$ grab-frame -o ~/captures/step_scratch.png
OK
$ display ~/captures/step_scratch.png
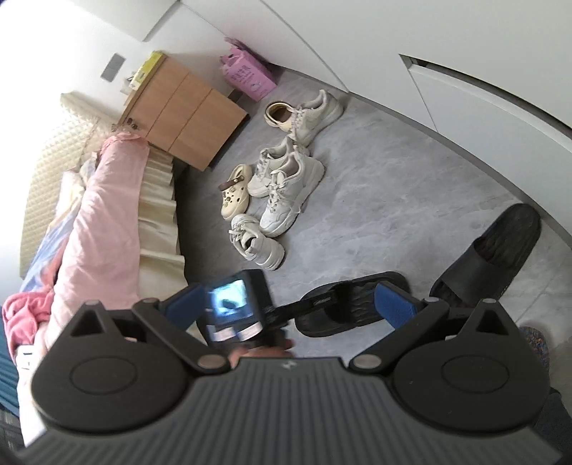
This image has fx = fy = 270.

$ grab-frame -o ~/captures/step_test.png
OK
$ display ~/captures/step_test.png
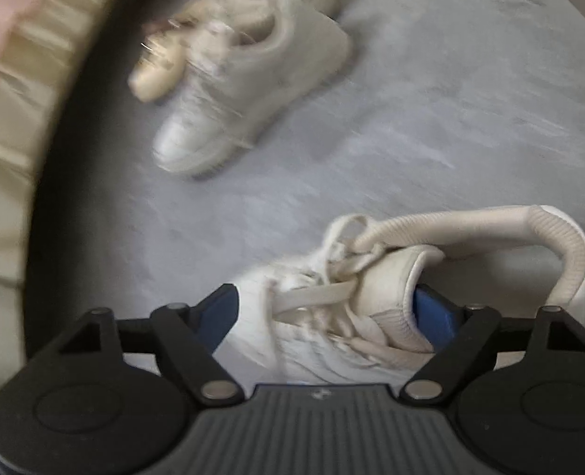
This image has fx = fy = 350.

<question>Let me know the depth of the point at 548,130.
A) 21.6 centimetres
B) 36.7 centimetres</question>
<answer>A) 21.6 centimetres</answer>
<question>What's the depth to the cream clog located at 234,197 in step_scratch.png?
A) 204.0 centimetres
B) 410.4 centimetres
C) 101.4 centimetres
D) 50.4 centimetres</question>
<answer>C) 101.4 centimetres</answer>
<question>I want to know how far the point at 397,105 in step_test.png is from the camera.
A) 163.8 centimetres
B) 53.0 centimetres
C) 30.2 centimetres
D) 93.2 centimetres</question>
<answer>C) 30.2 centimetres</answer>
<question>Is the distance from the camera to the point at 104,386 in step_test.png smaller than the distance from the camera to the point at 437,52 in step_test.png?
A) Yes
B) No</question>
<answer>A) Yes</answer>
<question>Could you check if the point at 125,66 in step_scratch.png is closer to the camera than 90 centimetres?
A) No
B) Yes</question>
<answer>A) No</answer>
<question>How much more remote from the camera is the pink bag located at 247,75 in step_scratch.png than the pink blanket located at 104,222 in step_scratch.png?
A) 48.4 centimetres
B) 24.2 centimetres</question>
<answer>A) 48.4 centimetres</answer>
